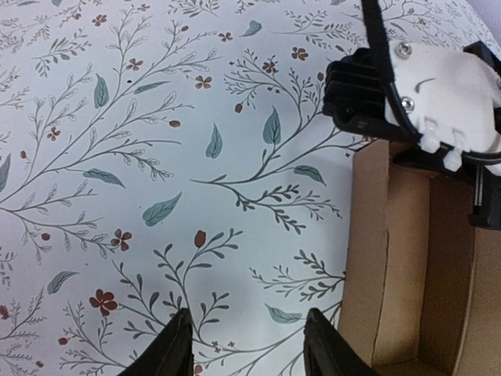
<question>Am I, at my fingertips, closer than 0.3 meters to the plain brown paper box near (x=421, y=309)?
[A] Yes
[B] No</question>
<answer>[A] Yes</answer>
